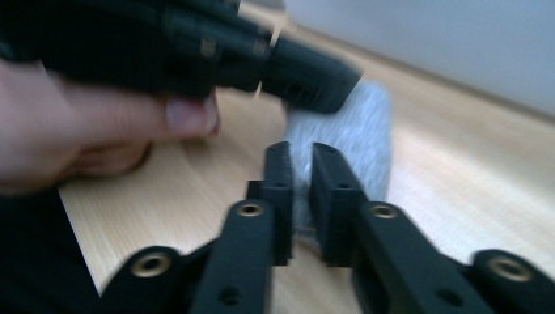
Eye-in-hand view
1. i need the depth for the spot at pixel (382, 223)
It's about 64 mm away.
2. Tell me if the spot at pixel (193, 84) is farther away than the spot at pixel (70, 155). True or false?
False.
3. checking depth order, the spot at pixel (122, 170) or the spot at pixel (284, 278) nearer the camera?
The spot at pixel (284, 278) is closest.
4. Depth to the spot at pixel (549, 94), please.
Maybe 135 mm.
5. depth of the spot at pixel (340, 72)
The depth is 106 mm.
